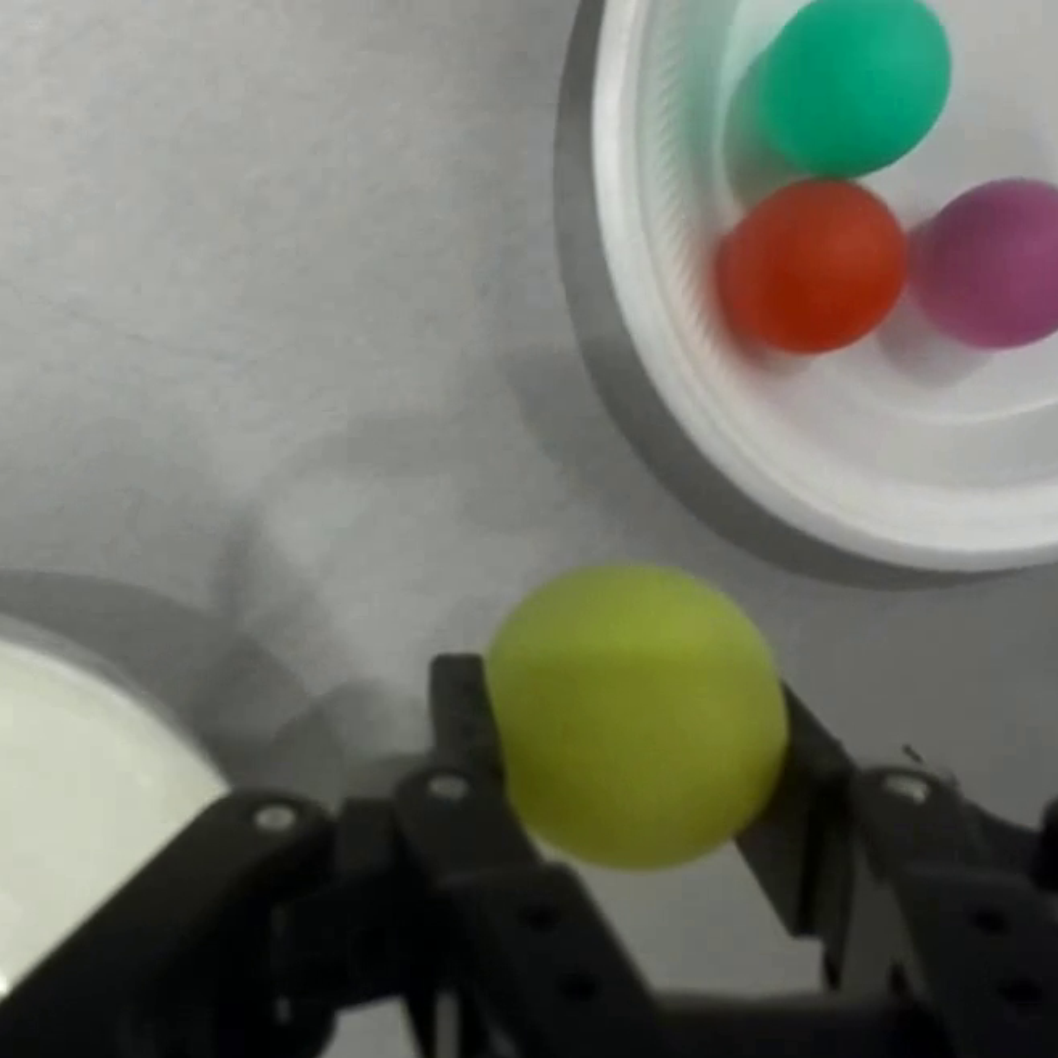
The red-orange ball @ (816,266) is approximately 4.2cm in width.
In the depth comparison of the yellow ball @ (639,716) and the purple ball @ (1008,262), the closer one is the yellow ball.
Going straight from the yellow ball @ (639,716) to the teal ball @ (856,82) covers 16.9cm.
